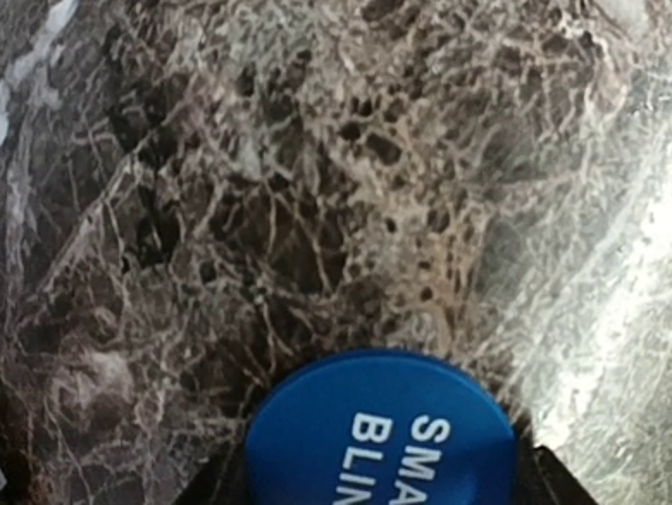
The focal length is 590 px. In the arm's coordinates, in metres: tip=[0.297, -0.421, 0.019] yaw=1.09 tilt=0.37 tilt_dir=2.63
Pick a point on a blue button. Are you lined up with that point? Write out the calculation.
Blue button: at (379, 448)
Where the gripper would land: (382, 479)
Gap right in the picture: about 0.001 m
Gap up in the picture: about 0.007 m
Picture right, in the arm's axes = (cos(yaw), sin(yaw)) = (cos(1.09), sin(1.09)) = (0.462, 0.887)
Picture up, in the arm's axes = (-sin(yaw), cos(yaw)) = (-0.887, 0.462)
Move = gap right * picture right + gap up * picture up = 0.001 * (0.462, 0.887) + 0.007 * (-0.887, 0.462) = (-0.006, 0.004) m
New position = tip + move = (0.297, -0.421) + (-0.006, 0.004) = (0.291, -0.417) m
Length of the move = sqrt((-0.006)^2 + 0.004^2) = 0.007 m
Lined up (within 0.02 m)? 0.007 < 0.02, so yes
